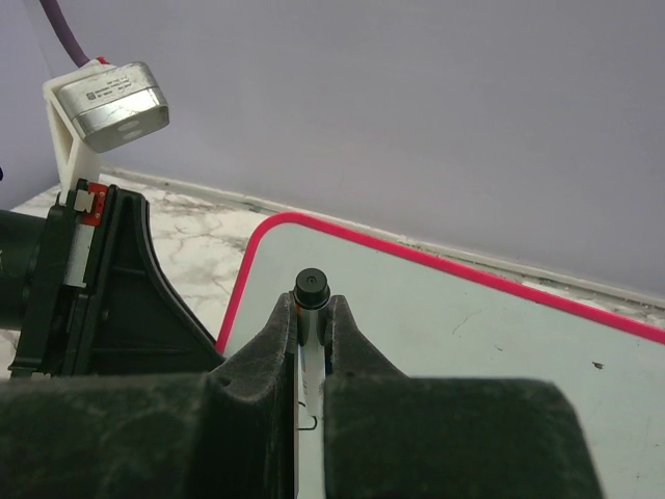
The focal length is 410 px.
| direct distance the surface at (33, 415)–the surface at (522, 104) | 53.8 cm. |
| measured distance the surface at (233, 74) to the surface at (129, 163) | 30.7 cm. |
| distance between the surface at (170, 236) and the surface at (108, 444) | 60.2 cm. |
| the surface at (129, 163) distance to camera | 74.8 cm. |
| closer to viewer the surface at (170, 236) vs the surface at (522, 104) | The surface at (522, 104). |
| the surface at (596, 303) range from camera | 54.1 cm. |
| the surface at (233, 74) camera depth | 57.3 cm. |
